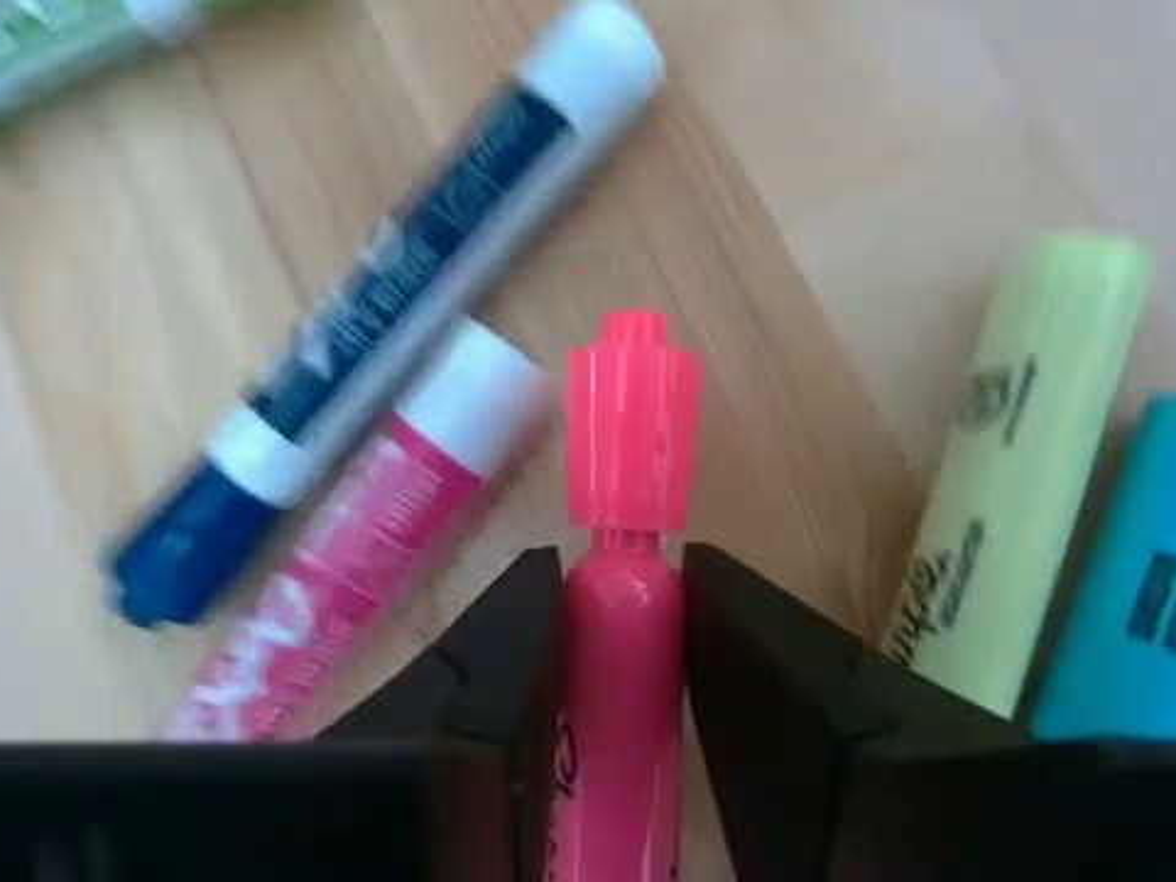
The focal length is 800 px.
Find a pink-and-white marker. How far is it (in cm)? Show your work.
Position in the image: (366, 552)
Edge pixels: (311, 517), (407, 589)
Apparent size = sqrt((407 - 311)^2 + (589 - 517)^2) = 120 px
True size: about 1.8 cm
Distance = focal length * true size / apparent size = 800 * 1.8 / 120 = 12.0 cm
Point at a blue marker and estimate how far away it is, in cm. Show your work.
Position in the image: (378, 319)
Edge pixels: (340, 279), (424, 351)
Apparent size = sqrt((424 - 340)^2 + (351 - 279)^2) = 111 px
True size: about 1.7 cm
Distance = focal length * true size / apparent size = 800 * 1.7 / 111 = 12.3 cm
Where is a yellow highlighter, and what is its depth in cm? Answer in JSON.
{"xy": [1003, 466], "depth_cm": 10.3}
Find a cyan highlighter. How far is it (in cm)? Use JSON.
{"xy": [1150, 576], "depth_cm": 9.9}
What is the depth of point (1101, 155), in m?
0.122
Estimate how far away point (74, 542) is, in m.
0.140
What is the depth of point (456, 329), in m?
0.118
